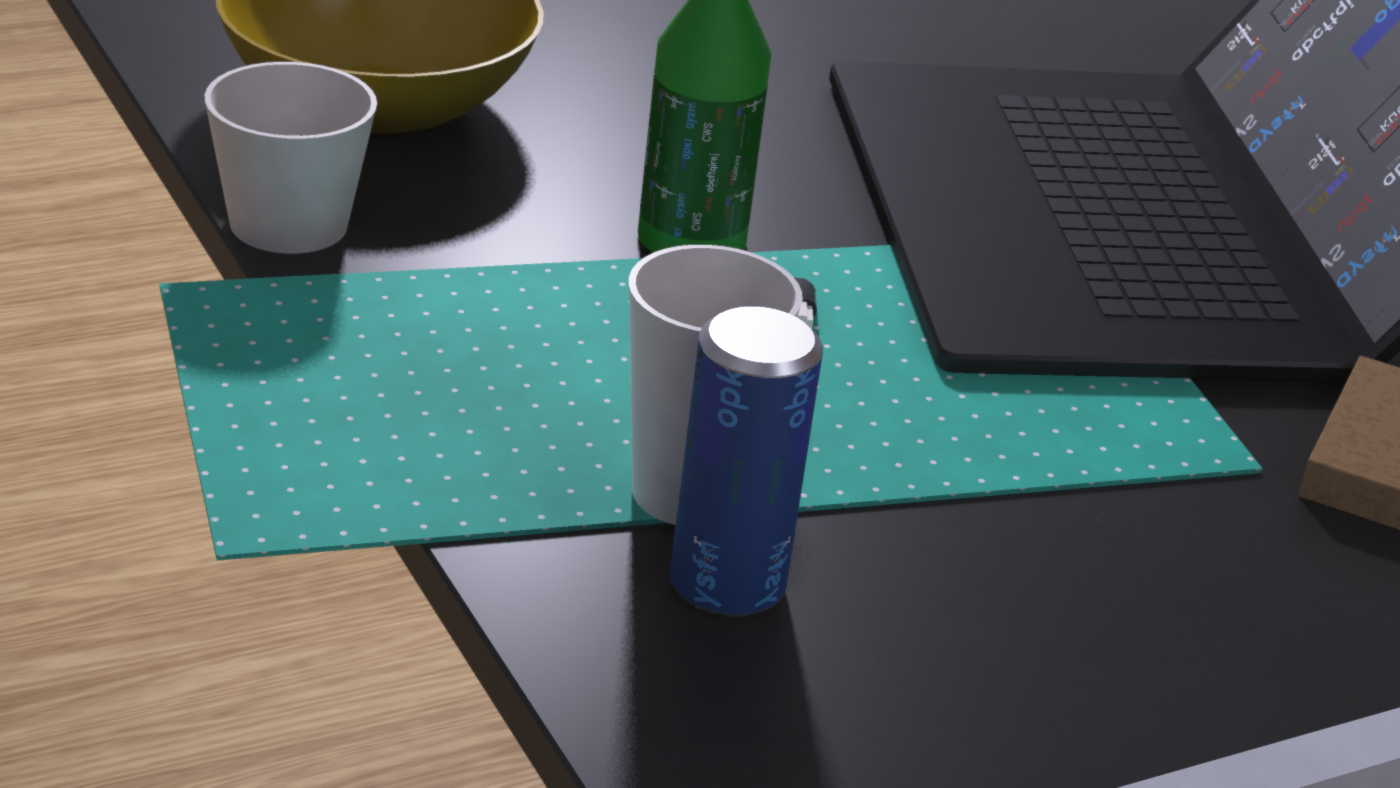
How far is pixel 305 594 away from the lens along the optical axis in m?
2.391

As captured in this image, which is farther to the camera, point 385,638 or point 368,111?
point 385,638

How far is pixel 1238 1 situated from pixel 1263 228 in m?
0.374

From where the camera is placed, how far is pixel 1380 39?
1467mm

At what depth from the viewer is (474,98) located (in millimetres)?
1440

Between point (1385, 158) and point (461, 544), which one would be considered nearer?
point (461, 544)

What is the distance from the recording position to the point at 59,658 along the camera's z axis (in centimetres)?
227.5

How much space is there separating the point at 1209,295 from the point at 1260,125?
0.191 meters

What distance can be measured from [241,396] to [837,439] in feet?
0.959

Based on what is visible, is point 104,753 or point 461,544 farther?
point 104,753

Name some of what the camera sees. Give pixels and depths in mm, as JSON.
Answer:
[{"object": "bowl", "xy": [395, 48], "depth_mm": 1546}, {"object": "can", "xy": [744, 460], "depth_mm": 1066}]

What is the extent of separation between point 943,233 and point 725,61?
0.177 meters

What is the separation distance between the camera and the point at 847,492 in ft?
3.946

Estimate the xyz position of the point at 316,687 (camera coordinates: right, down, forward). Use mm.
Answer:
(-348, 267, 2279)

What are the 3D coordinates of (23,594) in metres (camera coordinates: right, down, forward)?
(-0.633, 0.188, 2.347)

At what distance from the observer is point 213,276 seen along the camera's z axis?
9.396 ft

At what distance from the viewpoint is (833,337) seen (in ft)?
4.340

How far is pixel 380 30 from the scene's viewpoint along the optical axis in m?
1.549
